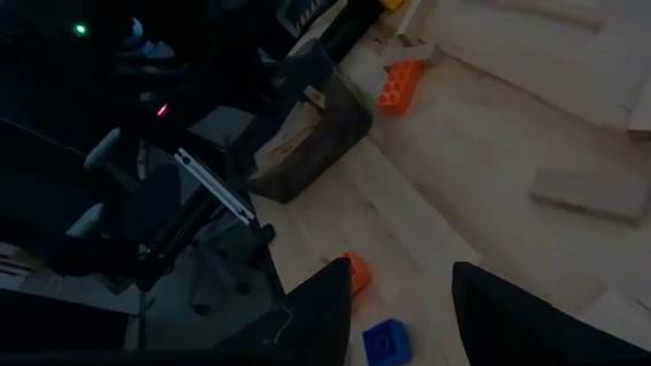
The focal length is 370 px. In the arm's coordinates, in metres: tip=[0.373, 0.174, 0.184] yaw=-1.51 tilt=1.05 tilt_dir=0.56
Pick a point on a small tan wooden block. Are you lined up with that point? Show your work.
Small tan wooden block: pixel (613, 199)
Spot straight below the gripper: (578, 349)
Offset right in the image ≈ 0.048 m
Offset up in the image ≈ 0.091 m
Image right, in the arm's axes = (cos(yaw), sin(yaw)) = (cos(-1.51), sin(-1.51)) = (0.061, -0.998)
Image up, in the arm's axes = (-sin(yaw), cos(yaw)) = (0.998, 0.061)
Move = offset right · image right + offset up · image up = 0.048 · (0.061, -0.998) + 0.091 · (0.998, 0.061) = (0.094, -0.042) m
New position = tip + move = (0.373, 0.174) + (0.094, -0.042) = (0.467, 0.132) m
Distance to move = √(0.094² + (-0.042)²) = 0.103 m
Lined up (within 0.02 m)? 0.103 ≥ 0.02, so no
